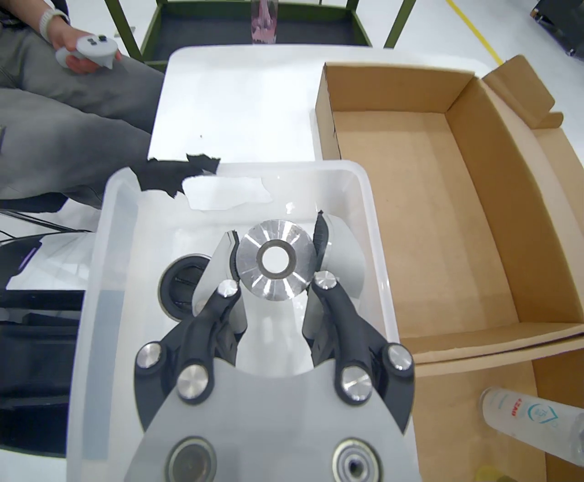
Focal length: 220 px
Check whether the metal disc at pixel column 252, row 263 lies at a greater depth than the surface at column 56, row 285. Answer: No
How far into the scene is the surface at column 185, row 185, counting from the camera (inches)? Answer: ~7.0 inches
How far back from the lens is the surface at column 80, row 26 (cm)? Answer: ~132.9 centimetres
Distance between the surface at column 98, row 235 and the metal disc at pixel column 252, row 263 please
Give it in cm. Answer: ~11.6 centimetres
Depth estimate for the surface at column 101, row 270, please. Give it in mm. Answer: ~139 millimetres
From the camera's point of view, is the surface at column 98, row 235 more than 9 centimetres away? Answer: Yes
